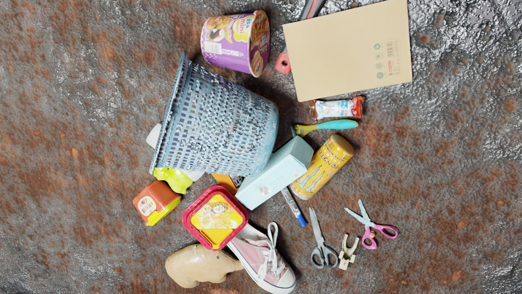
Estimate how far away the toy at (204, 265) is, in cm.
95.5
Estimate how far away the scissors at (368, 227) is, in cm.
82.5
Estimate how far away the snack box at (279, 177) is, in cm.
76.0
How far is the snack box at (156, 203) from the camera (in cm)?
89.5
